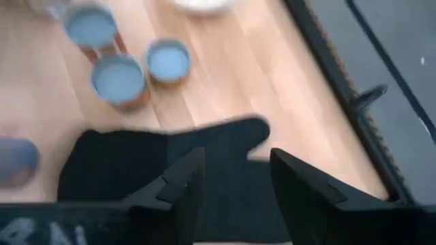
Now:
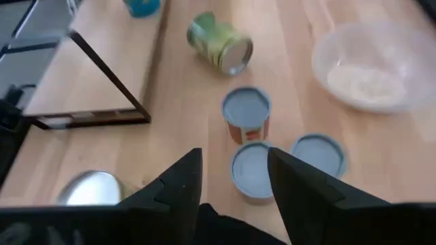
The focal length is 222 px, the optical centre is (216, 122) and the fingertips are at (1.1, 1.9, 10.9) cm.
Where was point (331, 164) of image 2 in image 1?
[179, 65]
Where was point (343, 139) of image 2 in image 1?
[189, 41]
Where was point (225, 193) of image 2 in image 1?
[101, 112]
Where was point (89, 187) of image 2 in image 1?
out of view
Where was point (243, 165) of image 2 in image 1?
[105, 81]
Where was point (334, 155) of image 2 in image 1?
[182, 57]
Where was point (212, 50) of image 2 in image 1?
out of view
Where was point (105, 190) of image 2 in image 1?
out of view
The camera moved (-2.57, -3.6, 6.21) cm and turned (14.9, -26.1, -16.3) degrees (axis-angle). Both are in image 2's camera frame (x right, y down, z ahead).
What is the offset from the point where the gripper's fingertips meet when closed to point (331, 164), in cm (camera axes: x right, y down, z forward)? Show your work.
In image 1: (179, 65)
Lens distortion: small
Without the rotation = (179, 65) rotated by (-14.9, 26.1, 16.3) degrees = (291, 130)
Disparity in x = 291 - 331 = -40 px
Pixels from centre = 291 - 216 = 75 px
Depth = (focal length * move right - pixels from centre * move ahead) / disparity = (222 * (-2.57) - 75 * 6.21) / (-40) = (-570.54 - 465.75) / (-40) = -1036.29 / (-40) = 25.9 cm
Right of the camera ≈ 13.5 cm
Down from the camera ≈ 5.0 cm
From the fingertips = (right, down, depth) - fingertips = (13.5, 5.0, 25.9) - (1.1, 1.9, 10.9) = (12.4, 3.1, 15.0) cm
Between the fingers? no
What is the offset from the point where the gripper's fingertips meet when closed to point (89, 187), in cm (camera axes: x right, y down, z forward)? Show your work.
In image 1: out of view, so can't triangulate
Depth ≈ 21.7 cm
Right of the camera ≈ -12.6 cm
Down from the camera ≈ 6.5 cm
From the fingertips = (right, down, depth) - fingertips = (-12.6, 6.5, 21.7) - (1.1, 1.9, 10.9) = (-13.7, 4.6, 10.8) cm
Between the fingers? no
